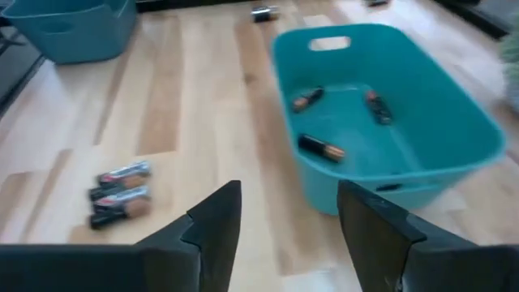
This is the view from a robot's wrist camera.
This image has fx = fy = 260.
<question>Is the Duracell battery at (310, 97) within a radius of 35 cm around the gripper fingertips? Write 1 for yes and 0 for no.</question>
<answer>1</answer>
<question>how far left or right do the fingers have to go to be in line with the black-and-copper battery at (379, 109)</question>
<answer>12.3 cm right</answer>
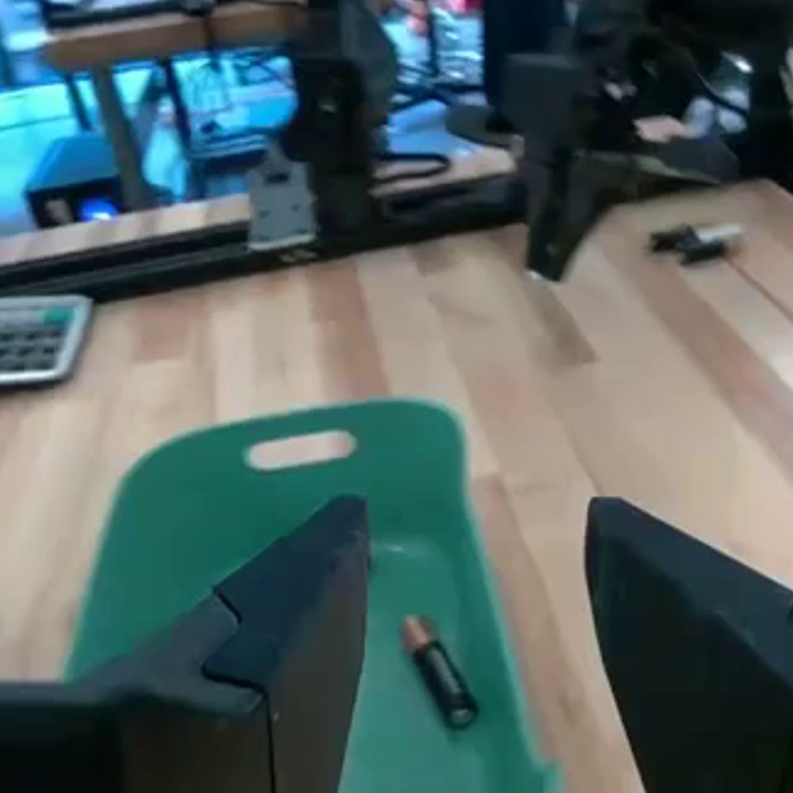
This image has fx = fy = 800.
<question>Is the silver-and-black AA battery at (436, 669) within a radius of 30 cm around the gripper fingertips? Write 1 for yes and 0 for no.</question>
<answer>1</answer>
